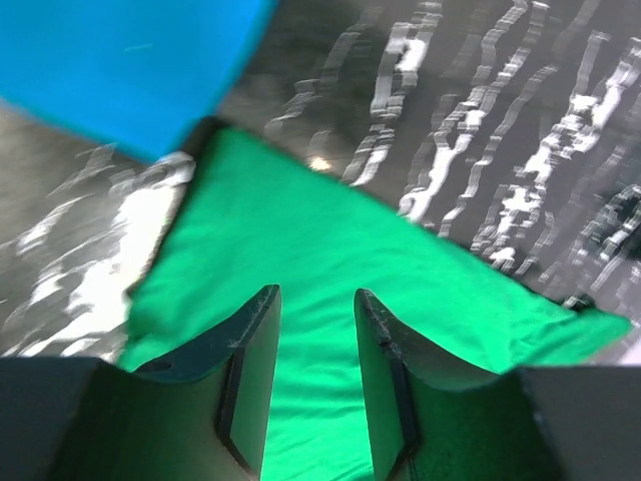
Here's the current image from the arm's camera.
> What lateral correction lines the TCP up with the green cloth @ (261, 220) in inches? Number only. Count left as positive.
1.2
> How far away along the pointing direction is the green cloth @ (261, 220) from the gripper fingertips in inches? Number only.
2.3
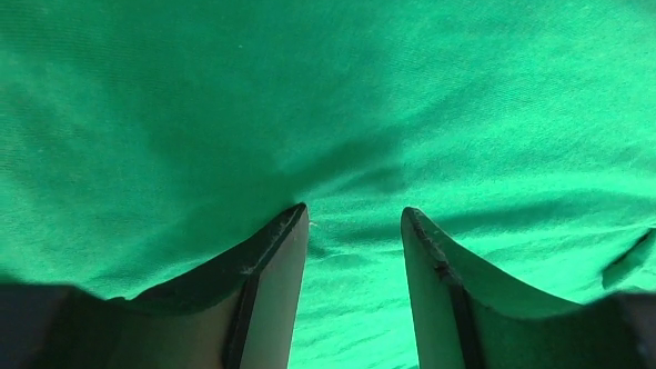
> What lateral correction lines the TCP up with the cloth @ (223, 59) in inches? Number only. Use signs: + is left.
1.2
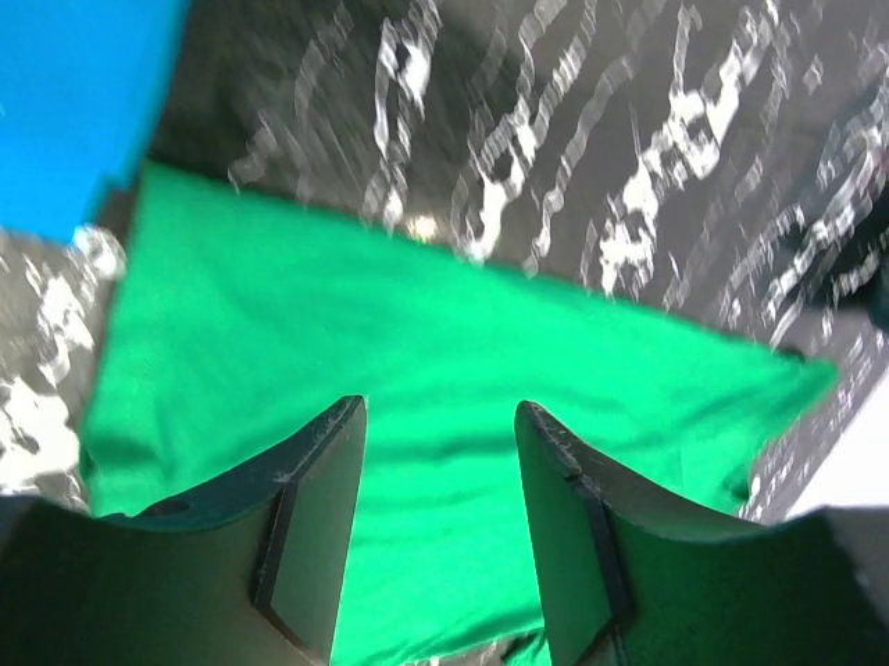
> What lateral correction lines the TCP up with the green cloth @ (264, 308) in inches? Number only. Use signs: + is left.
2.8
